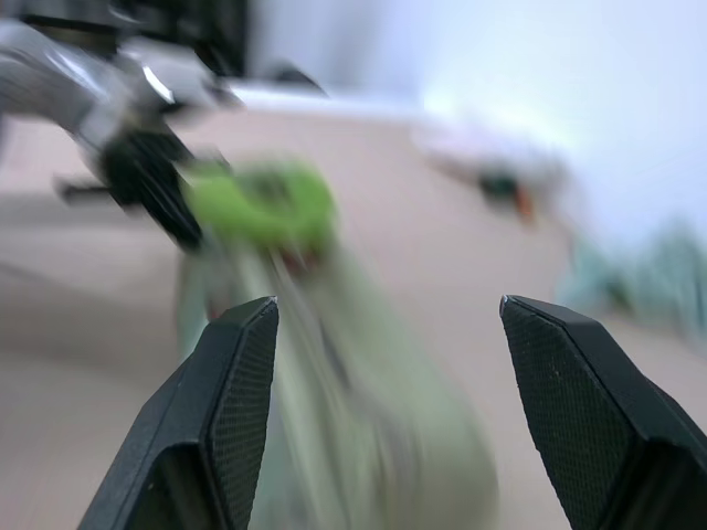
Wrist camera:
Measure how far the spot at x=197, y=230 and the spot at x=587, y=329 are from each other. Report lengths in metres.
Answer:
roughly 0.26 metres
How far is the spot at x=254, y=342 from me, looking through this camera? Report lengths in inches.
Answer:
roughly 3 inches
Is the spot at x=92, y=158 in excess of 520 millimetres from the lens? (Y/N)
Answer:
N
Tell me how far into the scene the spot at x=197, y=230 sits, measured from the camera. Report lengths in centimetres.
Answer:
roughly 29 centimetres
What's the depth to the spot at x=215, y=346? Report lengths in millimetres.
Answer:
roughly 74 millimetres
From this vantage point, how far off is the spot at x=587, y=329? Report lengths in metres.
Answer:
roughly 0.08 metres
